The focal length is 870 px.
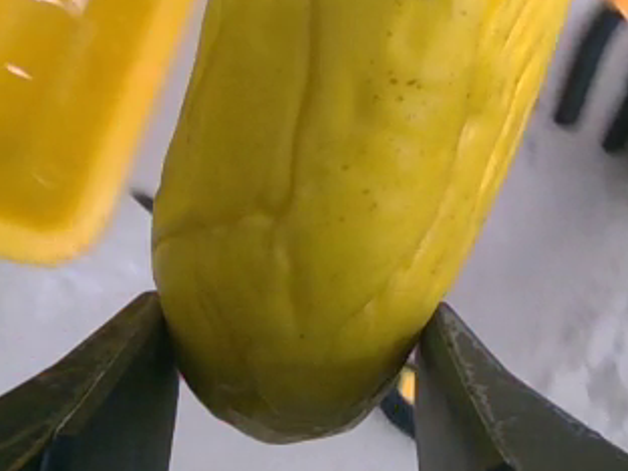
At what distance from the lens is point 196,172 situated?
0.386 feet

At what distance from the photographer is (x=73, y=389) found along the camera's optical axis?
100mm

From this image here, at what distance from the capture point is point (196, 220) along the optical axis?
4.66 inches

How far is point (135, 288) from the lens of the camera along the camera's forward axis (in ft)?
1.10

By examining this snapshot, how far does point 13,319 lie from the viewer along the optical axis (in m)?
0.32

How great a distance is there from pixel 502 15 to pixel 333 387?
56mm

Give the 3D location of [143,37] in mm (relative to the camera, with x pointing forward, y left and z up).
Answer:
(247, 49, 57)

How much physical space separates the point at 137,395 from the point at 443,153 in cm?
5.0

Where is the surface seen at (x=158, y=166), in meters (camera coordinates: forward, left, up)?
(0.325, 0.058, 0.026)

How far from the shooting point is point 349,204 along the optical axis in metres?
0.11

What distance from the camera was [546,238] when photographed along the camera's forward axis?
0.43 metres

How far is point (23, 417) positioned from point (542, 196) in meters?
0.36

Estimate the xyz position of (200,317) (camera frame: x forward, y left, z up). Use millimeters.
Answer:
(122, 16, -11)

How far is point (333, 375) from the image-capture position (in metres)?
0.12

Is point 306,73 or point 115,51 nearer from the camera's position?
point 306,73

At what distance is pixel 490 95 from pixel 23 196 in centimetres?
19.4

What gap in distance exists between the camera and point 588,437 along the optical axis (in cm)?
8.7

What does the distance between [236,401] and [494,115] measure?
0.180 feet

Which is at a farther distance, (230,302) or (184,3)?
(184,3)

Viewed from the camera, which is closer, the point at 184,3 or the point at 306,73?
the point at 306,73

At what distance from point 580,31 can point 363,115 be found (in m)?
0.34
